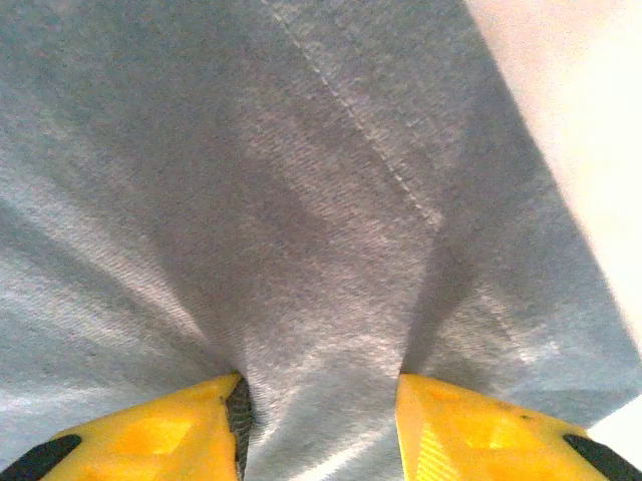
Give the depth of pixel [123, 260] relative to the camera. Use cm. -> Relative to the camera, pixel [123, 260] sits at a depth of 7.3 cm.
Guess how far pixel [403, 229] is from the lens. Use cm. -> Looking through the camera, pixel [403, 229] is about 7.2 cm away.
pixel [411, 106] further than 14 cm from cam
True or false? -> false
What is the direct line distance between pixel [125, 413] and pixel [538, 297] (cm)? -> Pixel [538, 297] lies at a distance from pixel [125, 413] of about 8.5 cm.
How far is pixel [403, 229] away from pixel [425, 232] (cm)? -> Measured in 3D, the distance from pixel [403, 229] to pixel [425, 232] is 0.4 cm.
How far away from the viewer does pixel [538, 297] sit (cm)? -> Pixel [538, 297] is at a depth of 8.3 cm.
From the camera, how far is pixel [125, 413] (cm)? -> The depth of pixel [125, 413] is 7.1 cm.
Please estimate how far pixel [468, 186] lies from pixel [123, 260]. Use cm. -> The straight-line distance between pixel [468, 186] and pixel [123, 260] is 6.4 cm.
